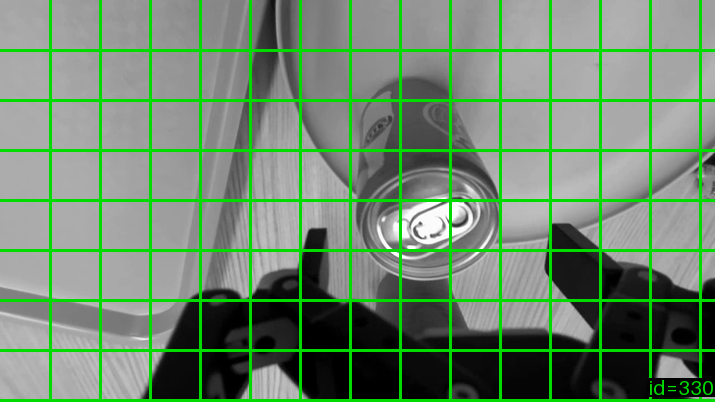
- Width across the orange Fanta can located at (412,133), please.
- The orange Fanta can located at (412,133): about 5.3 centimetres.
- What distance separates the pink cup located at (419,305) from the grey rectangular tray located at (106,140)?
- That's roughly 22.2 centimetres.
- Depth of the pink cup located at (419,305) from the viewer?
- Roughly 27.0 centimetres from the viewpoint.
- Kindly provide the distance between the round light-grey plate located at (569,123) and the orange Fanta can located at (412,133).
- Close to 12.8 centimetres.
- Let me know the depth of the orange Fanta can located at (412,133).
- I'd say 17.0 centimetres.
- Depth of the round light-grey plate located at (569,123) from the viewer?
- I'd say 24.4 centimetres.
